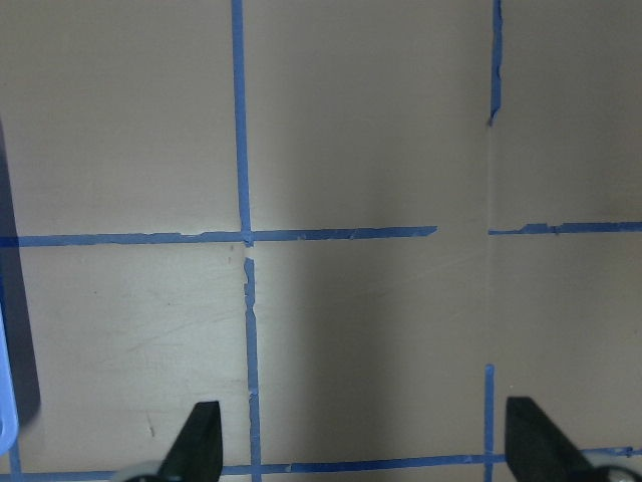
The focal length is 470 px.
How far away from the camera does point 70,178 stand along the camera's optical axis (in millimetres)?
434

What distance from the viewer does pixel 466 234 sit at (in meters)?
0.455

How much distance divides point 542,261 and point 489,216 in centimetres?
7.1

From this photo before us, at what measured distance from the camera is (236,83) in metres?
0.431

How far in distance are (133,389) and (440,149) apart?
1.245ft

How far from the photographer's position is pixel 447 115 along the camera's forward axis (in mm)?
443

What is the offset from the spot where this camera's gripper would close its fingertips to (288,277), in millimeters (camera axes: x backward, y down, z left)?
(-292, -24, 47)

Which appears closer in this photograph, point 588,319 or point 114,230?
point 114,230

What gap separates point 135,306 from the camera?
0.449 metres

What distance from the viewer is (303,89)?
434 millimetres

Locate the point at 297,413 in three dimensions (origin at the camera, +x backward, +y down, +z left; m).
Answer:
(-0.467, 0.171, 0.026)

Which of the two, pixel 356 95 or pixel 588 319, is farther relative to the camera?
pixel 588 319

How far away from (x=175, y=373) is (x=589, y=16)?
525 millimetres

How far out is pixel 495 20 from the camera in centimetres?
43.5

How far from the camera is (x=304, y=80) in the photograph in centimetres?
43.4

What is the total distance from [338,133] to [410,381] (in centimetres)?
25.5

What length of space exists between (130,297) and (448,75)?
369mm

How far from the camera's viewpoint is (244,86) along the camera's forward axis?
0.432 m

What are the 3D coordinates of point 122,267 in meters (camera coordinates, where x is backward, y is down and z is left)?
(-0.444, 0.024, 0.192)

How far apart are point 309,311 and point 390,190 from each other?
0.466 feet

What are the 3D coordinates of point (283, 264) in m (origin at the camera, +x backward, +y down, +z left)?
(-0.451, 0.021, 0.039)

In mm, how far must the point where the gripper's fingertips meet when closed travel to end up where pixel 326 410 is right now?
327

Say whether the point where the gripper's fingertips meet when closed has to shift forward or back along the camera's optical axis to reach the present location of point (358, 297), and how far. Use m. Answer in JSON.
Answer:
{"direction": "forward", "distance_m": 0.297}

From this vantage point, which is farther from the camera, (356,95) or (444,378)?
(444,378)

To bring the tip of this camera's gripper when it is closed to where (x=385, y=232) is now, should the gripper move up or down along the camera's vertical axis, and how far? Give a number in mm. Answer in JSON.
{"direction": "up", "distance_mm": 68}
